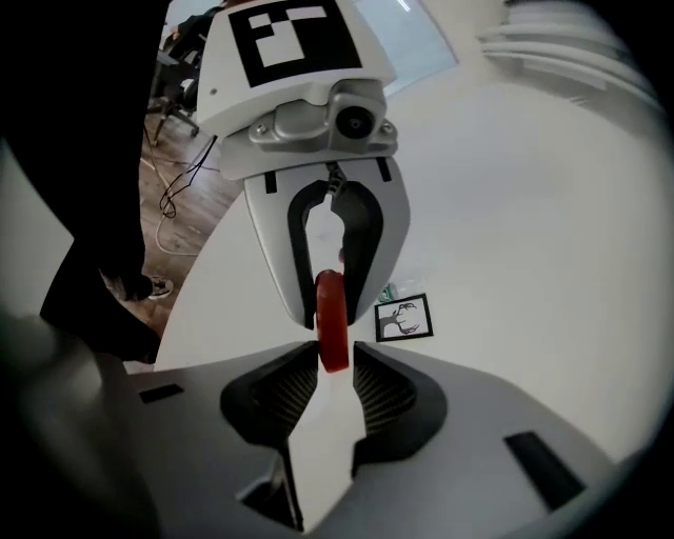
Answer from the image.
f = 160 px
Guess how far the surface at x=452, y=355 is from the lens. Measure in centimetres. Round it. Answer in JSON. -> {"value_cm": 37}
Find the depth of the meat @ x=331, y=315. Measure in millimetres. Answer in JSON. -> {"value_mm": 84}
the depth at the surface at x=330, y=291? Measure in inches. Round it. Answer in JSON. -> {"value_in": 3}
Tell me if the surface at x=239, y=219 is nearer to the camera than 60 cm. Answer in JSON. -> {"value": false}
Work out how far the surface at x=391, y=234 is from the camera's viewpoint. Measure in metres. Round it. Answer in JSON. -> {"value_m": 0.11}
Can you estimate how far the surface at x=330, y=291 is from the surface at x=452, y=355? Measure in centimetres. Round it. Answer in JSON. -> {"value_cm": 51}
